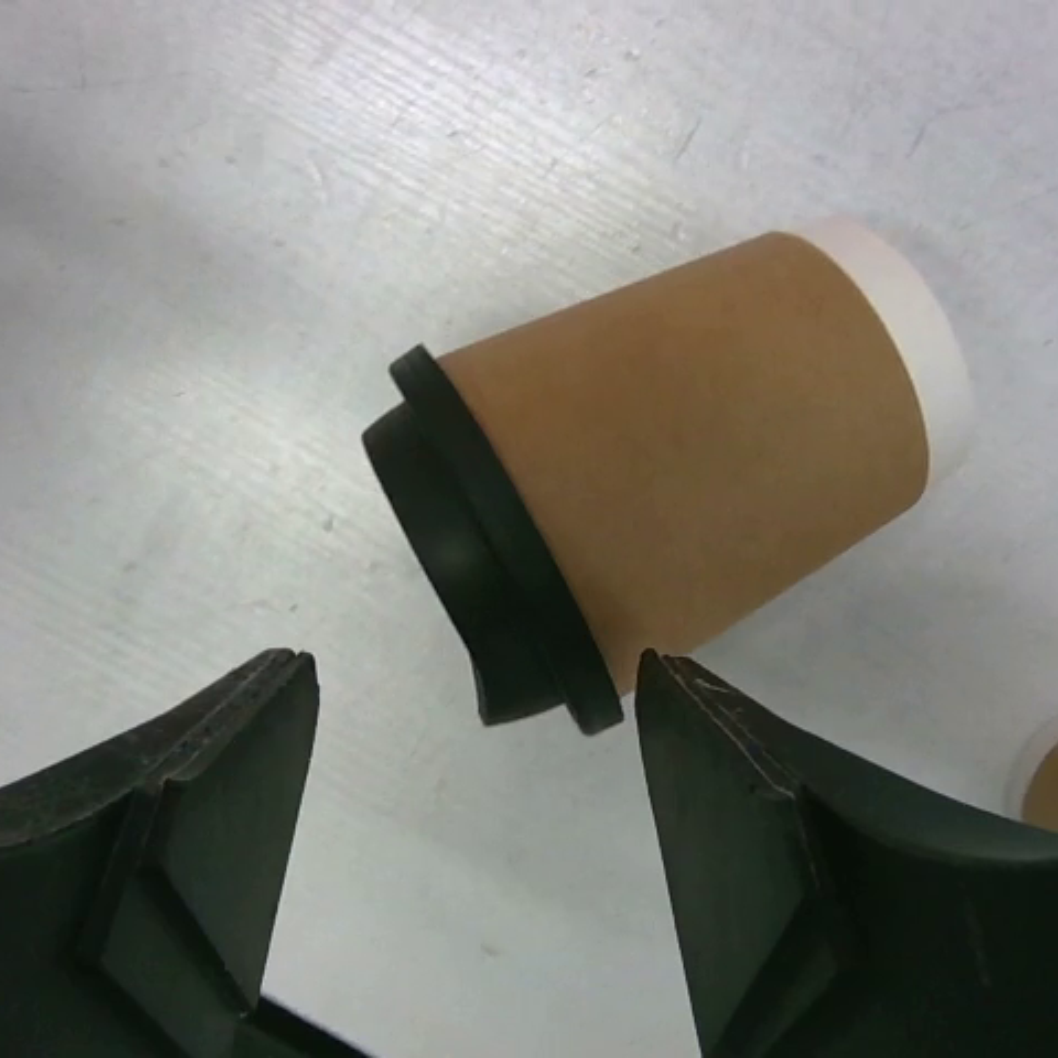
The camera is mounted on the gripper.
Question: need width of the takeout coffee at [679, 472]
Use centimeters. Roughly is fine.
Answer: 7

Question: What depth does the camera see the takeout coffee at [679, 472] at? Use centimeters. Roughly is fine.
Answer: 15

